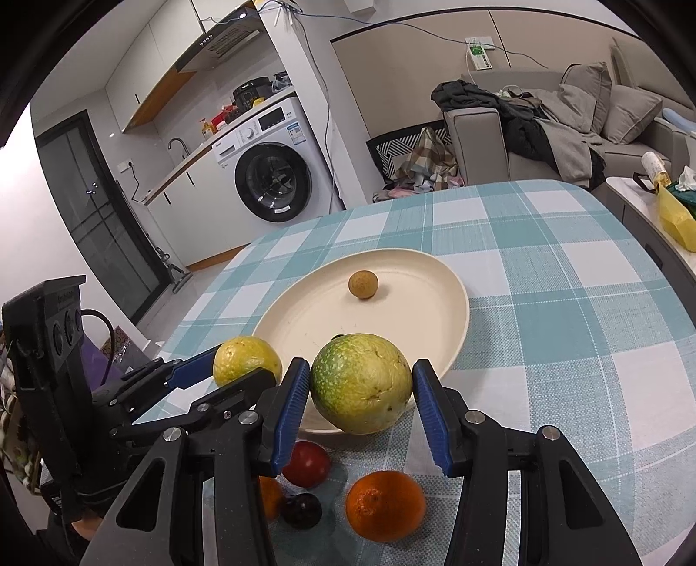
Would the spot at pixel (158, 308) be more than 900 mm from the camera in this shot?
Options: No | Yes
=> Yes
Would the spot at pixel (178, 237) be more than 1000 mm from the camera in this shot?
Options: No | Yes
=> Yes
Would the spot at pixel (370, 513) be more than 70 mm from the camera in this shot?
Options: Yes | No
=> Yes
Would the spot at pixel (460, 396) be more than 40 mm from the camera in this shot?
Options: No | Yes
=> Yes
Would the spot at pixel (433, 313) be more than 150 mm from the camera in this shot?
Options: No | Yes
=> Yes
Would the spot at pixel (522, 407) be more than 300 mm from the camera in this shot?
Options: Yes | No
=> No
